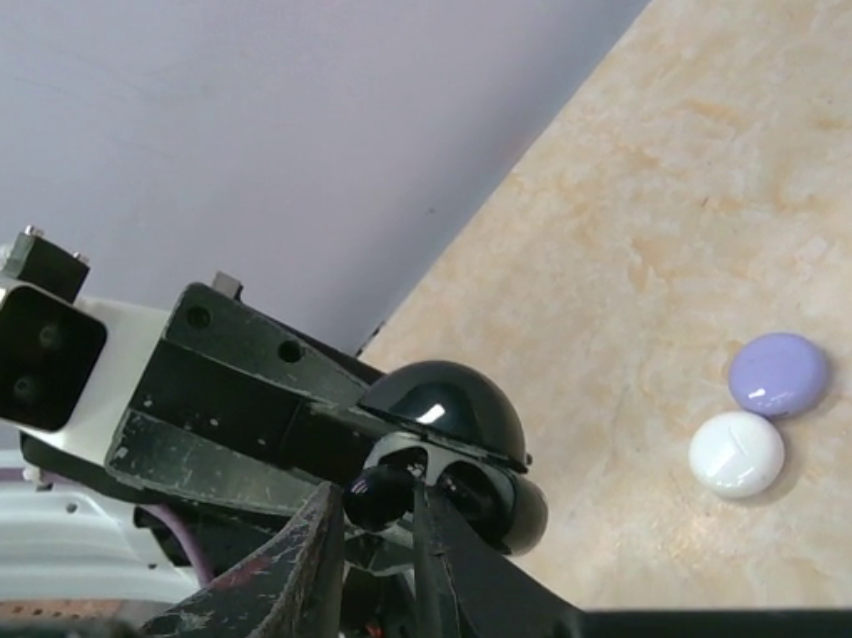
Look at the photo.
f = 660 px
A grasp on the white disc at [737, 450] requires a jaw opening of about 1.8 in.
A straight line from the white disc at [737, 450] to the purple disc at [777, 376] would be 1.8 in long.
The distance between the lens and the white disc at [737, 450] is 14.0 in.
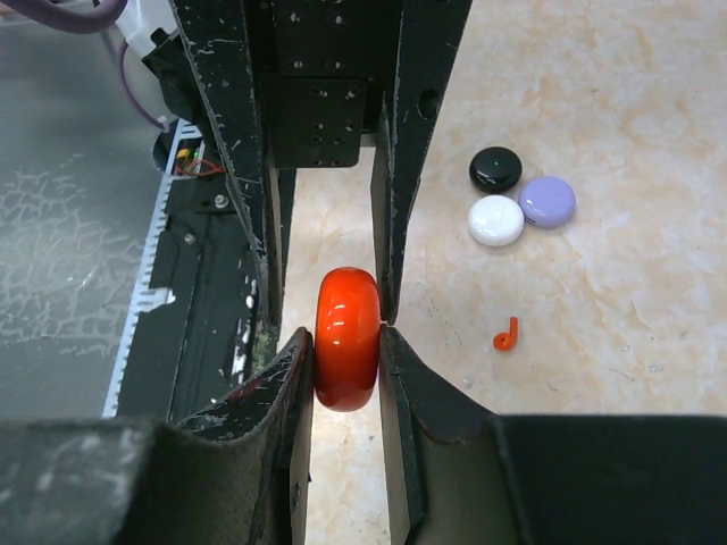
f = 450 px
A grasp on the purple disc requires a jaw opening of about 1.9 in.
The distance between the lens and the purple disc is 15.5 in.
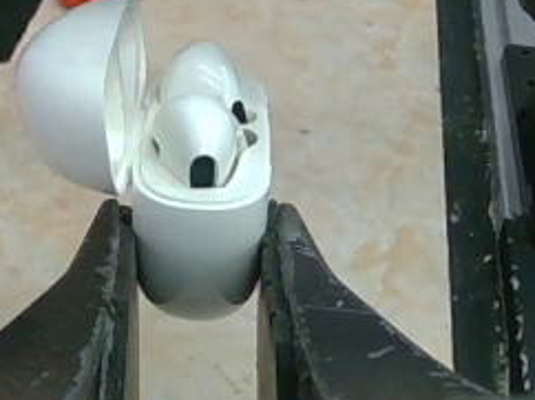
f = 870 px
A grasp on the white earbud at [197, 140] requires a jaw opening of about 0.6 in.
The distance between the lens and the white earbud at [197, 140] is 4.8 in.
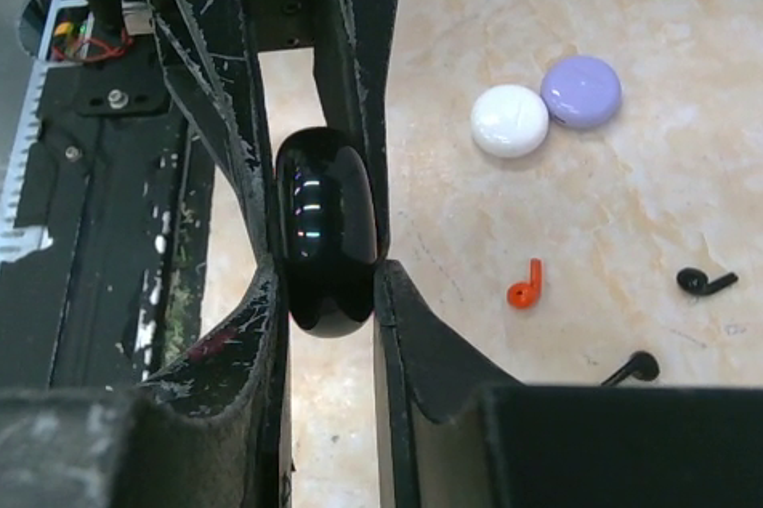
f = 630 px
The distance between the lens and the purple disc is 15.4 in.
